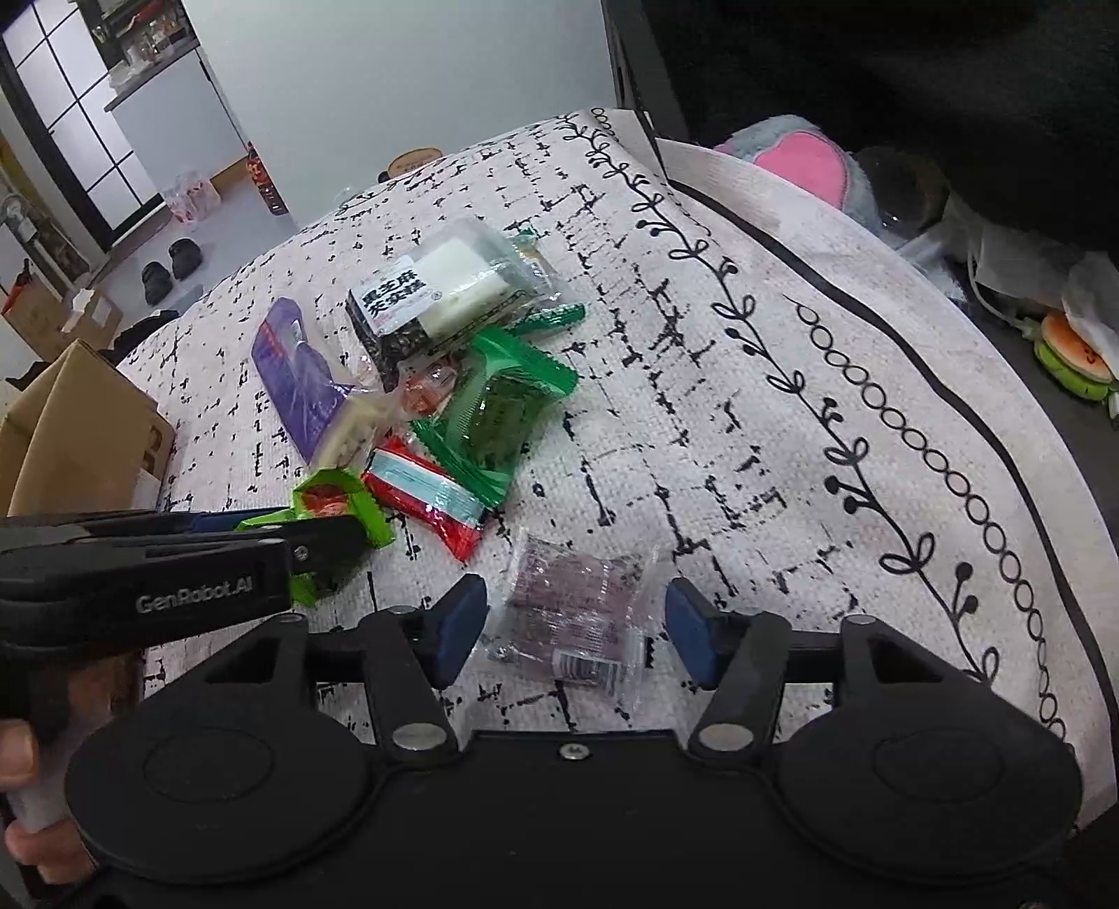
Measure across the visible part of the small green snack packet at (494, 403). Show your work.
Actual size: about 5.5 cm
Endpoints: (450, 473), (531, 346)
Size in pixels = sqrt((531 - 450)^2 + (473 - 346)^2) = 151 px
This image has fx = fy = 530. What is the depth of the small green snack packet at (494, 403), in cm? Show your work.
Depth = focal length * actual size / size in pixels = 530 * 5.5 / 151 = 19.3 cm
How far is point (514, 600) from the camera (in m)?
0.146
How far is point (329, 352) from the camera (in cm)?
26.3
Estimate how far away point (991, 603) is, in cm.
12.2
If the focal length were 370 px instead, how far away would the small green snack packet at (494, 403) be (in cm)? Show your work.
Depth = focal length * actual size / size in pixels = 370 * 5.5 / 151 = 13.5 cm
